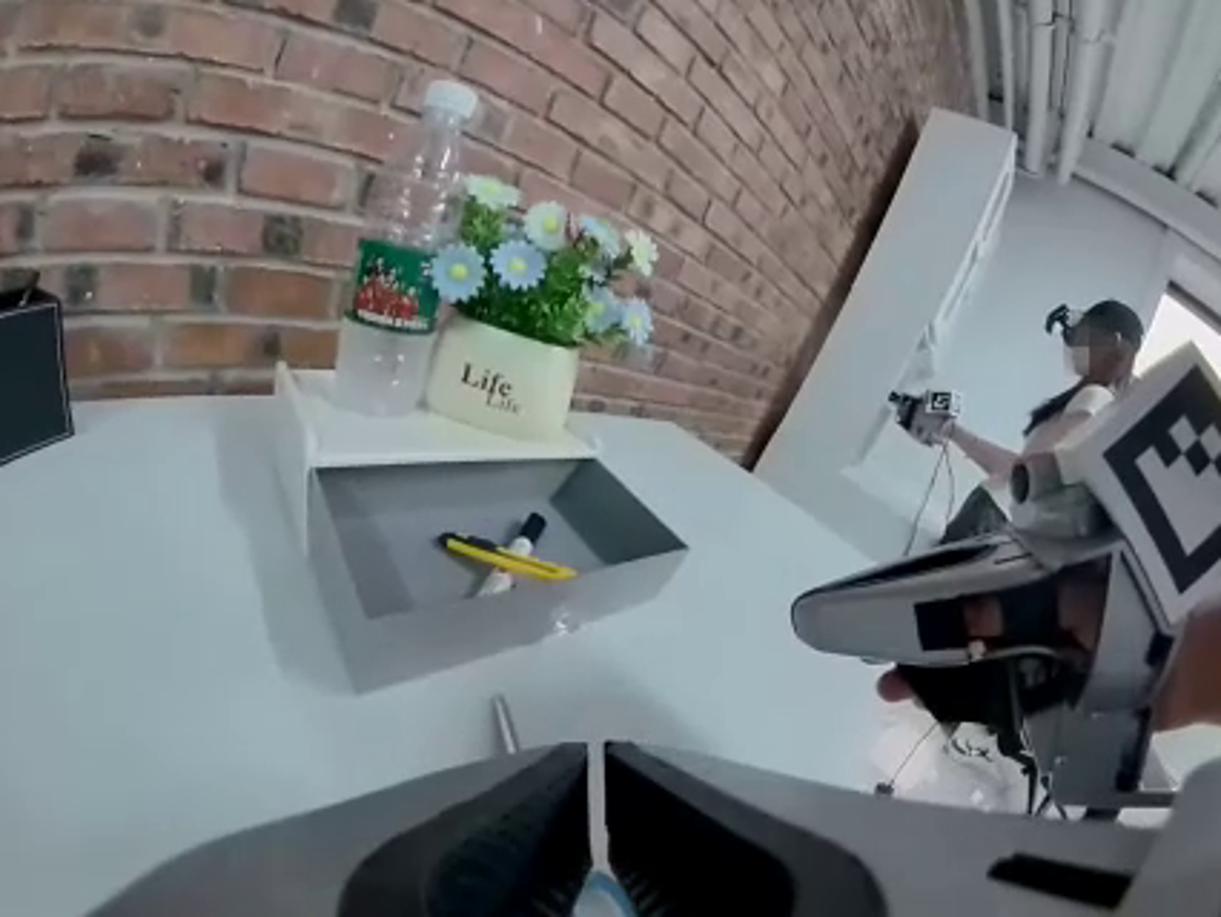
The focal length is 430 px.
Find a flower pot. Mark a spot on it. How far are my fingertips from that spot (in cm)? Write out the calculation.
Where the fingertips would meet: pixel (622, 720), depth ≈ 11.0 cm
Flower pot: pixel (500, 379), depth ≈ 30.9 cm
Forward = object depth - fingertip depth = 30.9 - 11.0 = 19.9 cm
Right of the fingertips ≈ -7.7 cm
Down from the fingertips ≈ -16.0 cm
Total distance = sqrt(forward^2 + right^2 + down^2) = sqrt(19.9^2 + (-7.7)^2 + (-16.0)^2) = 26.7 cm
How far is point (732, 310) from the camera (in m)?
0.880
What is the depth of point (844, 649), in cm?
16.0
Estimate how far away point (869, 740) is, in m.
0.293
